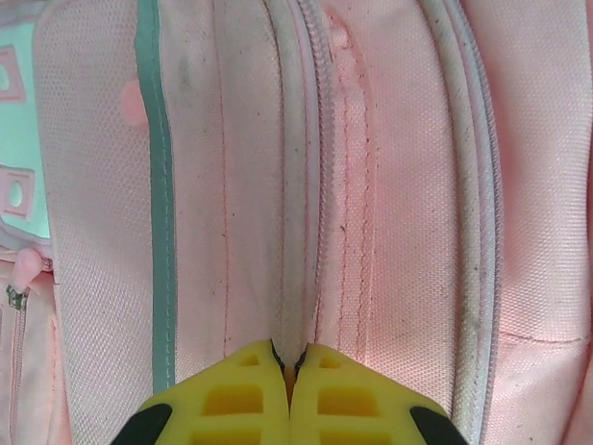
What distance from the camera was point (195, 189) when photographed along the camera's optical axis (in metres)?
0.10

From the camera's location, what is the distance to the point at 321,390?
7.0cm

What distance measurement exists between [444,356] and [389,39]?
78mm

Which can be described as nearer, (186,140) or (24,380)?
(186,140)

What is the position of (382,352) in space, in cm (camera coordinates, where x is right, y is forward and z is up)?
(2.2, 9.7, -3.3)

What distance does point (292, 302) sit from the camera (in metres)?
0.08

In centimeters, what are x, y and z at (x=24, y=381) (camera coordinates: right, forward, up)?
(-16.0, 21.5, -9.3)

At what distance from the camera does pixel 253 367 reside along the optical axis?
0.08m

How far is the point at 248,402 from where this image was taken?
7.1 cm

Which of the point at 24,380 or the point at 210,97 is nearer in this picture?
the point at 210,97

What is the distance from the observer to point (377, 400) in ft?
0.22

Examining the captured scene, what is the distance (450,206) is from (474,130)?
0.02m

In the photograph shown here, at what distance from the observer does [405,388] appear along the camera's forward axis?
7.0 centimetres

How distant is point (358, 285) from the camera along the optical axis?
9.6cm

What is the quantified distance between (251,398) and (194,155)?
0.06m

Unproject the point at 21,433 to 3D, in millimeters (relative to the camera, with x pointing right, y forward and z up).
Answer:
(-159, 212, -123)

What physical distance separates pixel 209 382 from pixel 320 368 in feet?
0.07

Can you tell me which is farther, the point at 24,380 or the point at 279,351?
the point at 24,380

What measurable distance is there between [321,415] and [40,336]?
22.3cm

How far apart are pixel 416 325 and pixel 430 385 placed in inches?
0.67

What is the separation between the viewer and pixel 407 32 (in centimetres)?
9.1
